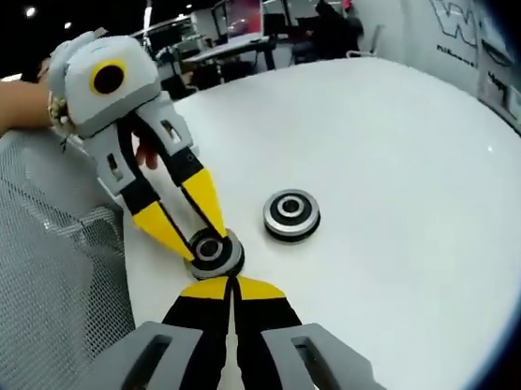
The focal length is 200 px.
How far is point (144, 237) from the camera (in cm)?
18.2
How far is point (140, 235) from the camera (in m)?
0.186
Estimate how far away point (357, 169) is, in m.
0.172
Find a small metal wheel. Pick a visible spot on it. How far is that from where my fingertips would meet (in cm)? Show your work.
Where the fingertips would meet: pixel (238, 270), depth ≈ 12.5 cm
Small metal wheel: pixel (290, 212), depth ≈ 14.3 cm
Ahead = object depth - fingertip depth = 14.3 - 12.5 = 1.8 cm
Right of the fingertips ≈ 4.0 cm
Down from the fingertips ≈ -3.7 cm
Distance = √(ahead² + right² + down²) = √(1.8² + 4.0² + (-3.7)²) = 5.7 cm
